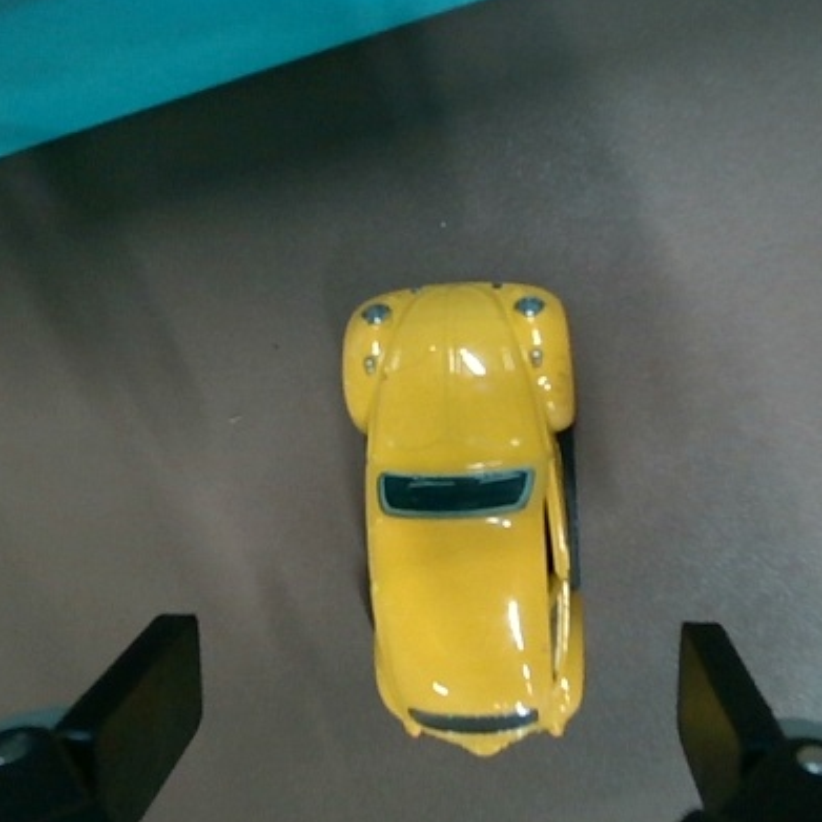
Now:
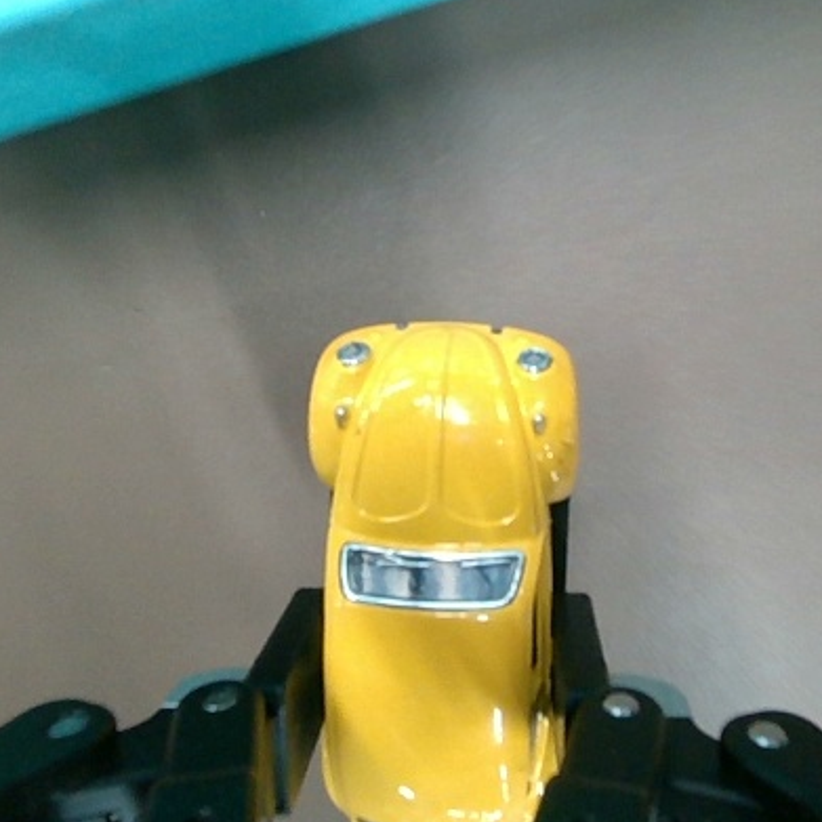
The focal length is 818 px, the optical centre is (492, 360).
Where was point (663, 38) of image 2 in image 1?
out of view
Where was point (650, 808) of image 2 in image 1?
on the gripper
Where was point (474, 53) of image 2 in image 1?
[732, 15]
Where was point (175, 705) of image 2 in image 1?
on the gripper
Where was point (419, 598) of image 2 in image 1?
moved
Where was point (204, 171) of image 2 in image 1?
[369, 173]
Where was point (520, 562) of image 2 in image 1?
moved
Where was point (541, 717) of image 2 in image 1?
moved
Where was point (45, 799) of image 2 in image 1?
on the gripper
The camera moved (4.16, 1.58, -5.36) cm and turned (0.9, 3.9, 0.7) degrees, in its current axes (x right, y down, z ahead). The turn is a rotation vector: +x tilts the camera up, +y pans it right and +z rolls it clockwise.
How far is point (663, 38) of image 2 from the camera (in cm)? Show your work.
Same point in image 1: out of view, so can't triangulate
Depth by eye ≈ 22.2 cm
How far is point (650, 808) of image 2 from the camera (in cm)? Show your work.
Same point in image 1: it moves with the camera, so can't triangulate
Depth by eye ≈ 9.0 cm
